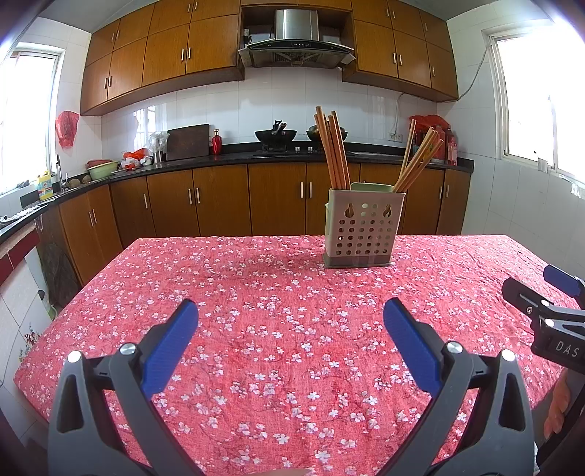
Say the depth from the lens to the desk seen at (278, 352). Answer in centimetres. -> about 23.2cm
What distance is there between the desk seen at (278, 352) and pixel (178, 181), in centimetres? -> about 146.6cm
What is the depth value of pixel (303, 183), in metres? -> about 1.465m
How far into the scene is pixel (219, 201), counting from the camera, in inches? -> about 57.5in
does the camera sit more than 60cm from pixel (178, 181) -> yes
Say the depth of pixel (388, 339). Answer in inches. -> about 9.5in
